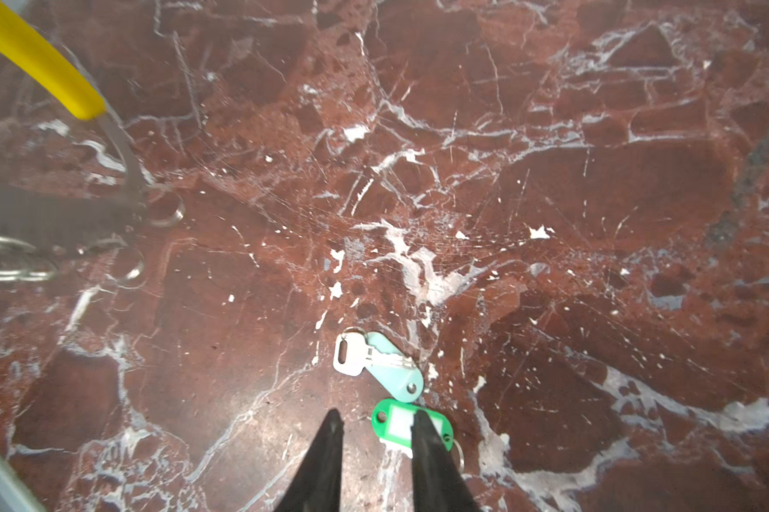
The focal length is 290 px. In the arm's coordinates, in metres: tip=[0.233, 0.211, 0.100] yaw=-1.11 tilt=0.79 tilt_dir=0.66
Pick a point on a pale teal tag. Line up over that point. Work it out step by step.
Pale teal tag: at (392, 370)
Going straight down, the gripper lands at: (398, 390)
Gap right in the picture ≈ -0.004 m
Gap up in the picture ≈ 0.011 m
Picture right, in the arm's axes = (cos(yaw), sin(yaw)) = (cos(-1.11), sin(-1.11)) = (0.445, -0.896)
Picture up, in the arm's axes = (-sin(yaw), cos(yaw)) = (0.896, 0.445)
Move = gap right × picture right + gap up × picture up = -0.004 × (0.445, -0.896) + 0.011 × (0.896, 0.445) = (0.008, 0.008) m
Goal = tip + move = (0.233, 0.211) + (0.008, 0.008) = (0.241, 0.219) m
Length of the move = √(0.008² + 0.008²) = 0.011 m
Lined up before the move (within 0.02 m)? 0.011 < 0.02, so yes
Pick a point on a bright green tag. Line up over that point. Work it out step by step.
Bright green tag: at (395, 418)
Going straight down, the gripper lands at: (398, 390)
Gap right in the picture ≈ -0.003 m
Gap up in the picture ≈ -0.014 m
Picture right, in the arm's axes = (cos(yaw), sin(yaw)) = (cos(-1.11), sin(-1.11)) = (0.445, -0.896)
Picture up, in the arm's axes = (-sin(yaw), cos(yaw)) = (0.896, 0.445)
Move = gap right × picture right + gap up × picture up = -0.003 × (0.445, -0.896) + (-0.014) × (0.896, 0.445) = (-0.014, -0.004) m
Goal = tip + move = (0.233, 0.211) + (-0.014, -0.004) = (0.219, 0.207) m
Length of the move = √((-0.014)² + (-0.004)²) = 0.015 m
Lined up before the move (within 0.02 m)? 0.015 < 0.02, so yes
